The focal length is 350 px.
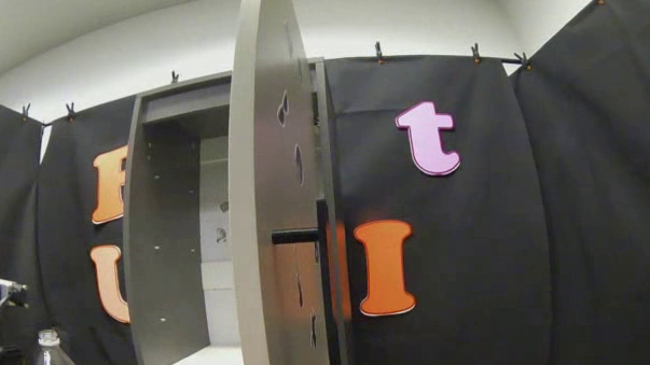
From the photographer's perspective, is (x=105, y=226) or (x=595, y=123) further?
(x=105, y=226)

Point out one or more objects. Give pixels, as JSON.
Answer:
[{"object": "black handle", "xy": [330, 307]}]

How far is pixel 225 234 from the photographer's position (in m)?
0.843

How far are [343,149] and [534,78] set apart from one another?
82.0cm

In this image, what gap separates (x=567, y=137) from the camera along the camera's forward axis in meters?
0.939

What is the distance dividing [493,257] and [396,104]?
0.675m

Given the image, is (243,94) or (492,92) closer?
(243,94)

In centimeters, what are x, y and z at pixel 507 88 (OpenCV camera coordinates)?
(69.1, -44.2, 116.1)

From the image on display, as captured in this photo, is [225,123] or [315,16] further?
[315,16]

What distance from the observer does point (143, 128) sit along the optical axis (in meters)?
0.672

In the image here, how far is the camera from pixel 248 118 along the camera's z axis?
0.211m

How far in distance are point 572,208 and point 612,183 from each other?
0.614 ft

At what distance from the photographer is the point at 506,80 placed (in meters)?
1.172

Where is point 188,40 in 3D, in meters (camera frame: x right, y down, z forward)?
(-0.753, -0.932, 1.669)

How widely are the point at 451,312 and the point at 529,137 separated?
78.1 centimetres

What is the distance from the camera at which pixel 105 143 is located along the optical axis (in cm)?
126.2

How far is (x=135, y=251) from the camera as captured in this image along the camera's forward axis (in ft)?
1.945

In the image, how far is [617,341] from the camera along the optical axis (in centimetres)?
61.1
